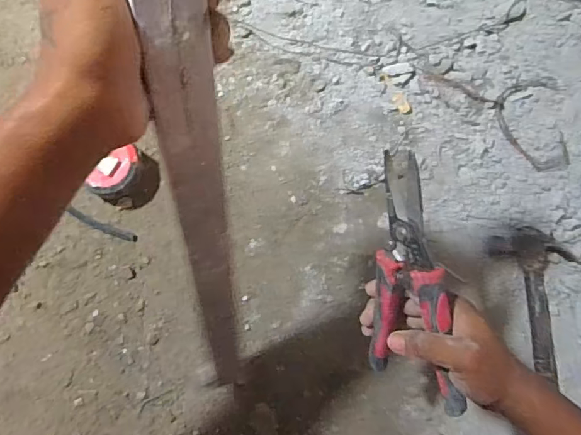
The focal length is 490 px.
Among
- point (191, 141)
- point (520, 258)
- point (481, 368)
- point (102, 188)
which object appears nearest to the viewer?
point (191, 141)

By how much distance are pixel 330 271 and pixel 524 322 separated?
0.255m

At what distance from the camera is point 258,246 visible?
611 millimetres

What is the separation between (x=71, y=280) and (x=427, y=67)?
0.530 meters

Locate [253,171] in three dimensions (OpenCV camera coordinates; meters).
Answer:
(-0.046, -0.058, 0.623)

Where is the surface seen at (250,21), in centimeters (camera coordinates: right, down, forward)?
(-5.3, -26.0, 64.5)

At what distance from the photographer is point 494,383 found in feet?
1.204

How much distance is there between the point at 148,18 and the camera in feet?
0.753

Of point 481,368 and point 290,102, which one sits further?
point 290,102

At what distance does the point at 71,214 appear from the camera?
595mm

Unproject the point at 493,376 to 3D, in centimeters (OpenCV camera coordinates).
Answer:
(15.1, 11.8, 37.0)

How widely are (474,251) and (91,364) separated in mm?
493

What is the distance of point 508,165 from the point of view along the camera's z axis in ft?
2.143

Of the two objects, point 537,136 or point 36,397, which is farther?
point 537,136

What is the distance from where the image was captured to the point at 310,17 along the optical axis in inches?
25.68

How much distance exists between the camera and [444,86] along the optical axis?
2.159 ft

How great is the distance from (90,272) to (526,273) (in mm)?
541

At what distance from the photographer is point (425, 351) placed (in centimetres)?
37.7

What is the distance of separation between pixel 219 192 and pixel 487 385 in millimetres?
240

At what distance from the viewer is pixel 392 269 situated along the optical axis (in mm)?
415

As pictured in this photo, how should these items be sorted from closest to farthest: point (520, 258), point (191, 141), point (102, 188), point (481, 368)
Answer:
point (191, 141) → point (481, 368) → point (102, 188) → point (520, 258)

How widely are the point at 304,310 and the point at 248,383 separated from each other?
0.108 m

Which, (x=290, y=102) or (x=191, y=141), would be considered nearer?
(x=191, y=141)
